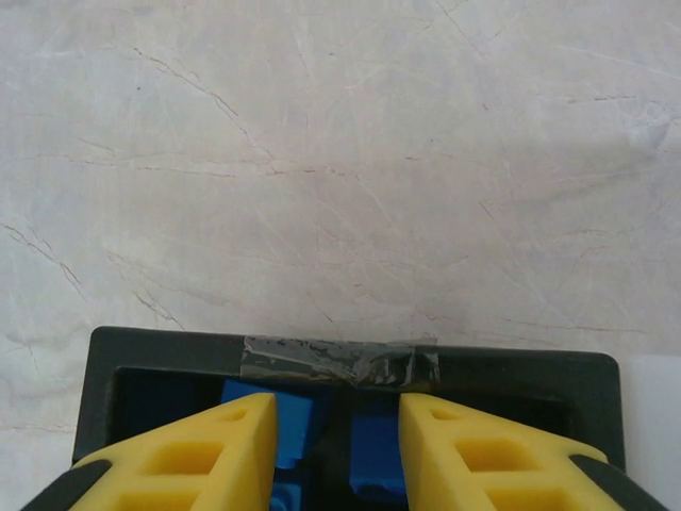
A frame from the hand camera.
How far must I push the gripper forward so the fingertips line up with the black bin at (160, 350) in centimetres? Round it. 2 cm.
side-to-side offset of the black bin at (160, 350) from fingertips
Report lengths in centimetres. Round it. 5 cm left.
